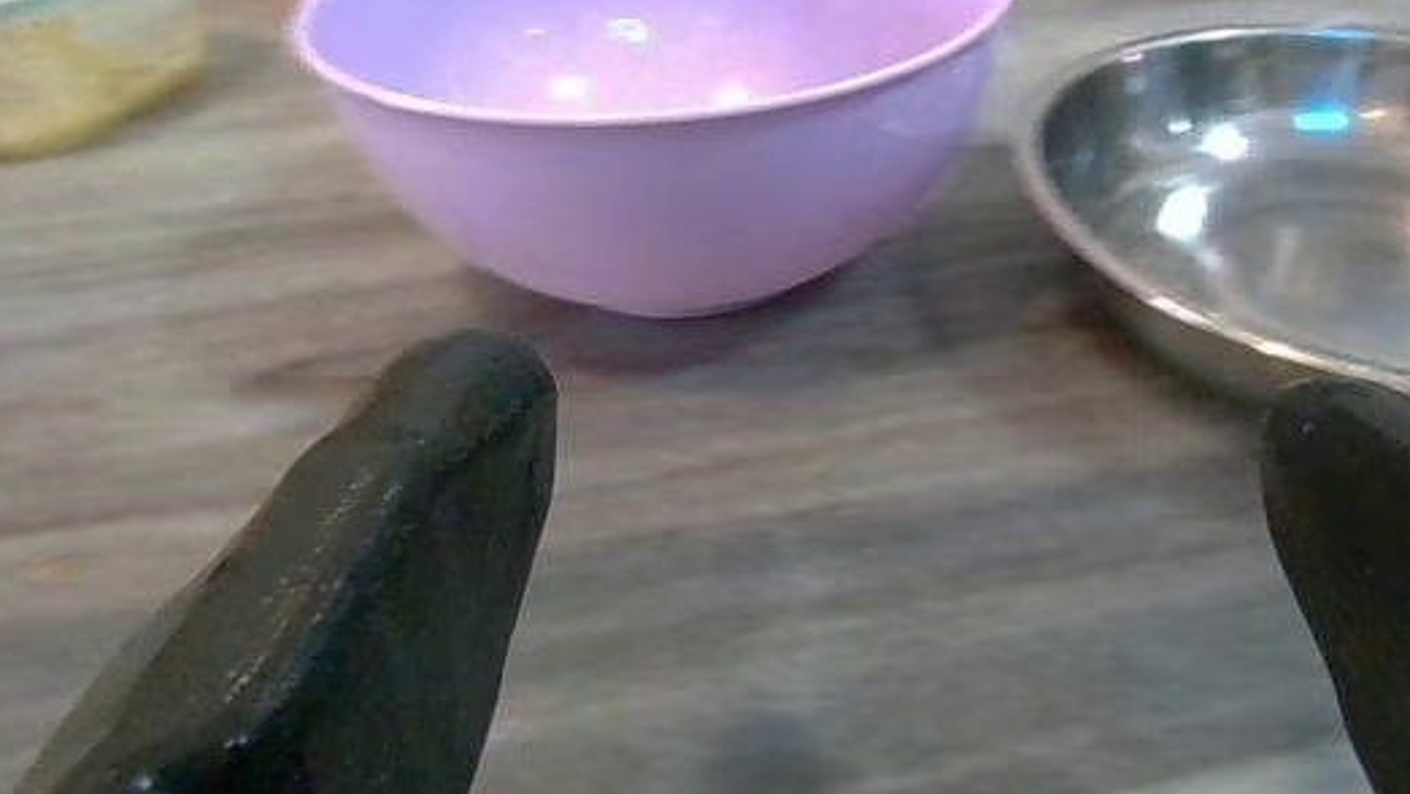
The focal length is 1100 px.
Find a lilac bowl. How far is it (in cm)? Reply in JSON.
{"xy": [663, 87], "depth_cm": 27.0}
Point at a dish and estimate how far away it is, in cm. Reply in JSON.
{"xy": [1373, 214], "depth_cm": 23.2}
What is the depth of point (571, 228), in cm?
17.9
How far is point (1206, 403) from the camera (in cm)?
19.3
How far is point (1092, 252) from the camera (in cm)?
18.7
